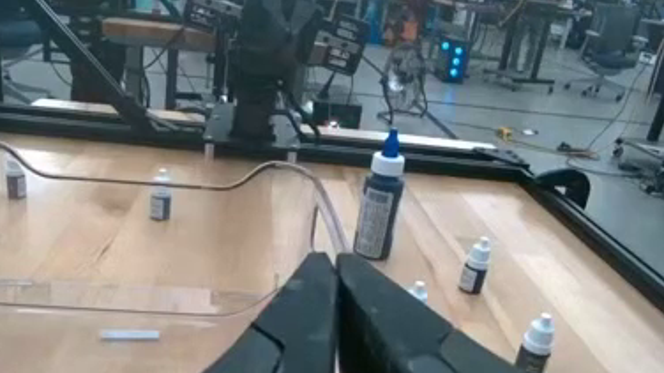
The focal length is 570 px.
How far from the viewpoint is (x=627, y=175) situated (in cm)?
409.8

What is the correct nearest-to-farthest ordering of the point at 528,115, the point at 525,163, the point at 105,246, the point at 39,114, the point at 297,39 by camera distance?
the point at 105,246 → the point at 297,39 → the point at 39,114 → the point at 525,163 → the point at 528,115

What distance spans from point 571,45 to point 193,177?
5007mm

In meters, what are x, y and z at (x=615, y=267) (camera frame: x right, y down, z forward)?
(0.270, 0.079, 0.580)

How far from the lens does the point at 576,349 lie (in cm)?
43.4

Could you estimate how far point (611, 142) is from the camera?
14.438 feet

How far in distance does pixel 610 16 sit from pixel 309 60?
4.855 m

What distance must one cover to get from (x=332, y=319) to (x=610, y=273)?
561 millimetres

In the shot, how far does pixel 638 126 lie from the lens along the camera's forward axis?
179.31 inches

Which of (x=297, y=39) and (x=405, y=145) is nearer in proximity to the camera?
(x=297, y=39)

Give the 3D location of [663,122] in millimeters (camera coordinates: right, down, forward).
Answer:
(2289, -440, 4246)

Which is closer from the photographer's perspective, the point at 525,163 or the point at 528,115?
the point at 525,163

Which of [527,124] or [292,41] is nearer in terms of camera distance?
[292,41]

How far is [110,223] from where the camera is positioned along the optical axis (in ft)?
1.663

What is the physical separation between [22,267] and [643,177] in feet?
14.011

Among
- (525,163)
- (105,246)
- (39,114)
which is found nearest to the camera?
(105,246)

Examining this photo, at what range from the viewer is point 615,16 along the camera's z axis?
4.723 metres

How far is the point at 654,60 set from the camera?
436.7cm

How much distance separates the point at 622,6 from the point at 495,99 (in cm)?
113.4

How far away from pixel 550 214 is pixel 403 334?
2.206ft

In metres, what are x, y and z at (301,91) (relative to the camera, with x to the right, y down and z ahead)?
(-0.042, -0.121, 0.733)

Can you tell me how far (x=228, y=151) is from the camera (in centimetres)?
72.8

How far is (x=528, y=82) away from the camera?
515.4 cm
